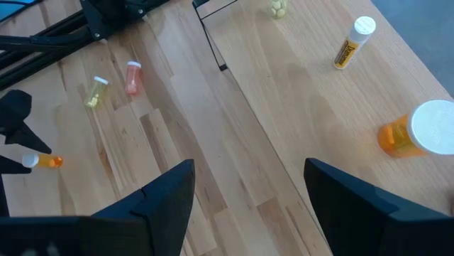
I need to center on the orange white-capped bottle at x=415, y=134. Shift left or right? Right
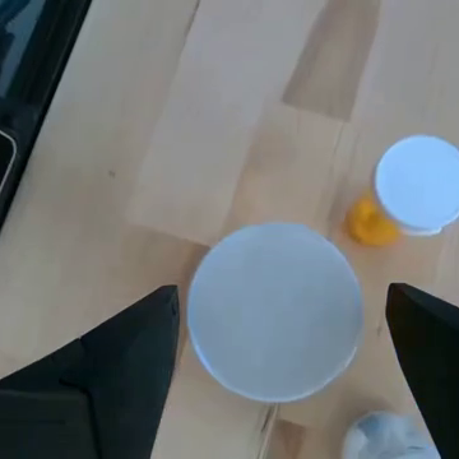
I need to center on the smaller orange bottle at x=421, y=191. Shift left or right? Right
